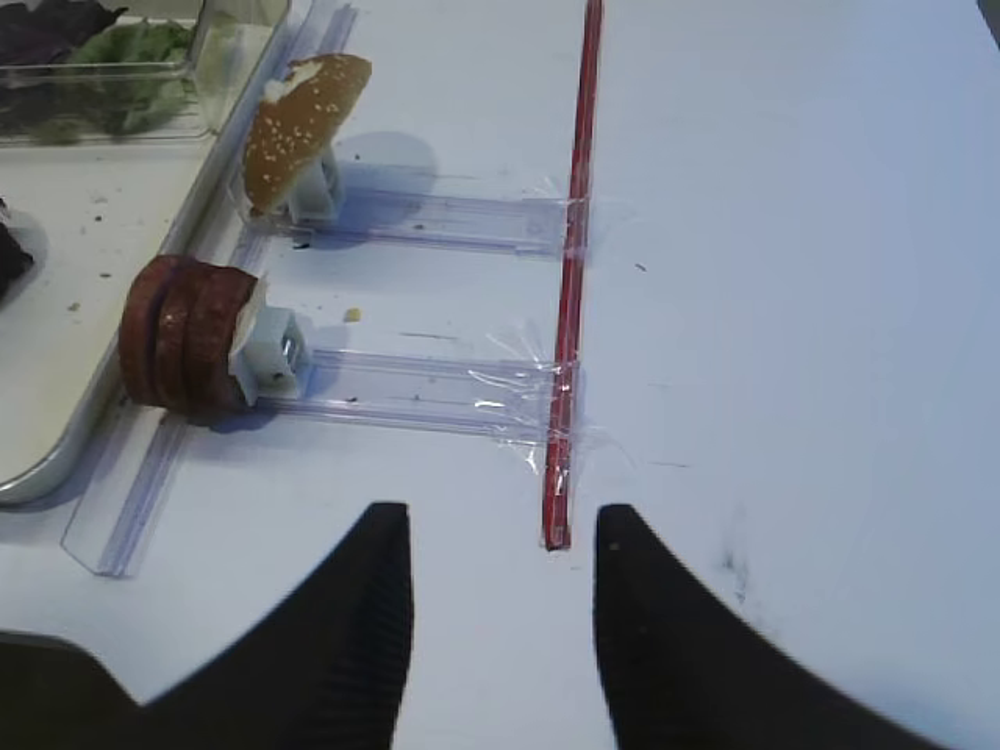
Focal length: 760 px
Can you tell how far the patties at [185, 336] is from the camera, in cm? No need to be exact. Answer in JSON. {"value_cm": 29}
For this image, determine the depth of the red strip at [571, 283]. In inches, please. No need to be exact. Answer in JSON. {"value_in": 15}
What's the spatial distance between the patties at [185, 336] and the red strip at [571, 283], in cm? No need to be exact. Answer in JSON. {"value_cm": 18}
